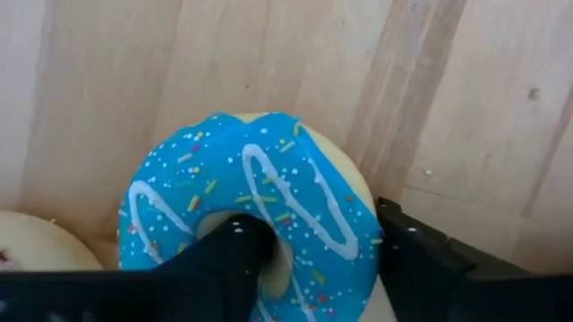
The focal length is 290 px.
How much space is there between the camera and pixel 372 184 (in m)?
0.10

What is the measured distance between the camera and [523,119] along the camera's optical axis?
95mm

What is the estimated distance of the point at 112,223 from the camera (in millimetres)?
108

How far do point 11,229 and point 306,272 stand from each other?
0.09 metres

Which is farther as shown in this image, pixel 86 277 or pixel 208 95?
pixel 208 95

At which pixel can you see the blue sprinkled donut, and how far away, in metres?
[260, 206], 0.080 metres

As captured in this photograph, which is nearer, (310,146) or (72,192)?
(310,146)

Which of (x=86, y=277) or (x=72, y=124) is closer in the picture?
(x=86, y=277)

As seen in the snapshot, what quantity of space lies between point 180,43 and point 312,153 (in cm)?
6.0

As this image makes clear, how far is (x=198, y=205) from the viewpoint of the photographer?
8.2cm

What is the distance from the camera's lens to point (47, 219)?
10.9 cm

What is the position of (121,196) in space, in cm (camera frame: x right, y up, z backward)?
(-6.2, -1.3, -10.7)

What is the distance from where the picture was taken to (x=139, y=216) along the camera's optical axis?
0.278 feet

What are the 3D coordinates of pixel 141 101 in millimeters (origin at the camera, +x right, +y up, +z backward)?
(-51, 21, -101)

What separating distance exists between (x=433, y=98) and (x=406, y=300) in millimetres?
63

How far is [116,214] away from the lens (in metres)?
0.11

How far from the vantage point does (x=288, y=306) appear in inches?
3.35

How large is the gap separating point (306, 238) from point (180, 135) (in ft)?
0.16
